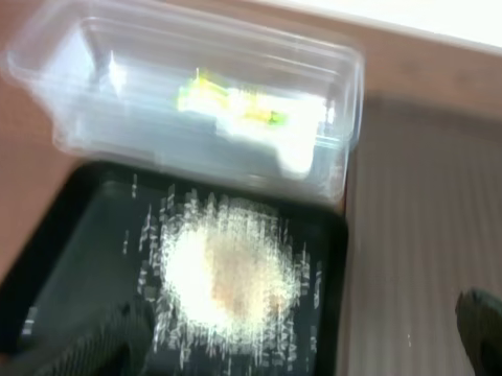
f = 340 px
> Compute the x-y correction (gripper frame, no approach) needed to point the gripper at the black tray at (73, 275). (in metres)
Left 0.206 metres, down 0.132 metres.
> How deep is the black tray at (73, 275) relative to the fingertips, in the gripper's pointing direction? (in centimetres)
Roughly 16.7 centimetres.
